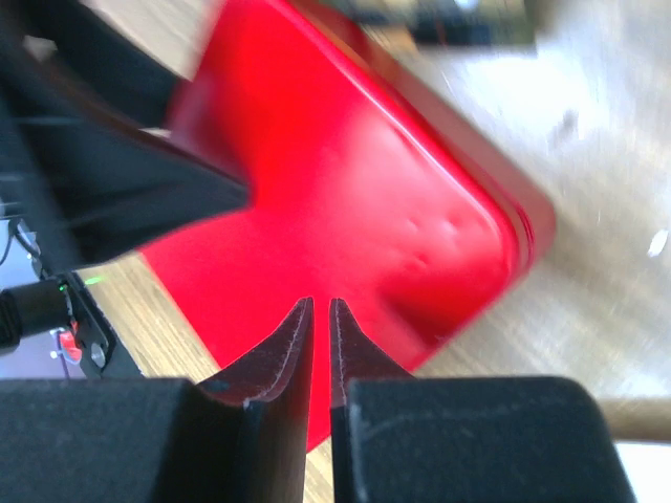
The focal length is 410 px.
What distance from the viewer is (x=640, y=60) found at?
157 mm

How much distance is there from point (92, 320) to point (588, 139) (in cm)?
51.5

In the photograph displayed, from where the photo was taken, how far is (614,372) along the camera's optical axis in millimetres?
182

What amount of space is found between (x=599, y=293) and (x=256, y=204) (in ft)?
0.53

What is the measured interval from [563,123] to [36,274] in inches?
25.01

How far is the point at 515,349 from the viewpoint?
0.21m

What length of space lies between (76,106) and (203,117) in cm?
8.8

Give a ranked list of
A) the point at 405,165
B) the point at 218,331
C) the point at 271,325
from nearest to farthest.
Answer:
the point at 405,165, the point at 271,325, the point at 218,331

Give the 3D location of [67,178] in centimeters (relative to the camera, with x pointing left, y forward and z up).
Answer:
(9.7, 14.5, 2.7)

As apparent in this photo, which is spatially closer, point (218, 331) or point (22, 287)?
point (218, 331)

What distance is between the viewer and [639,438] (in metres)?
0.18

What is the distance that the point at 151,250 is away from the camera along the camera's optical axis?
0.849 ft

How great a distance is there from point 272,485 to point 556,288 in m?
0.17

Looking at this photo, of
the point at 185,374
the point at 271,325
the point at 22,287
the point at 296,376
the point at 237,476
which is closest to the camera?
the point at 237,476

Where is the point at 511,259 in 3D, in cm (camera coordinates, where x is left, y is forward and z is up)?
(-5.9, 13.9, -0.2)

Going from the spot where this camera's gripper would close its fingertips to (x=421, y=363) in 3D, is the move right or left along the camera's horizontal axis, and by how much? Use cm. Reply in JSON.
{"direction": "right", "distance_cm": 4.0}

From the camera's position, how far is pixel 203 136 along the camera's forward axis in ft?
0.70

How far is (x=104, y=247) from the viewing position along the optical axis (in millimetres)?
167

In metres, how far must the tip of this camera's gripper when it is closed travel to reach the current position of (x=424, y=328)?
0.04

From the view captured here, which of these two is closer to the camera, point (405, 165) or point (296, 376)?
point (296, 376)

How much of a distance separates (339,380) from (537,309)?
0.15 metres

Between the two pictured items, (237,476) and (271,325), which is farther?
(271,325)

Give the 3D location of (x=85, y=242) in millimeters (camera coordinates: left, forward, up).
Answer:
(99, 160, 4)

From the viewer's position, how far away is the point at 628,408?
181mm

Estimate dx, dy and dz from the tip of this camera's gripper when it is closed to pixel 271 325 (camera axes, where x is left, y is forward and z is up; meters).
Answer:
(0.028, 0.060, -0.017)

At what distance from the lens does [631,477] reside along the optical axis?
0.03 m

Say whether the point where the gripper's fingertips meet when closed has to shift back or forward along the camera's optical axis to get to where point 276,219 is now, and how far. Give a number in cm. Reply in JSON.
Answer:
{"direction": "forward", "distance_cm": 4.4}
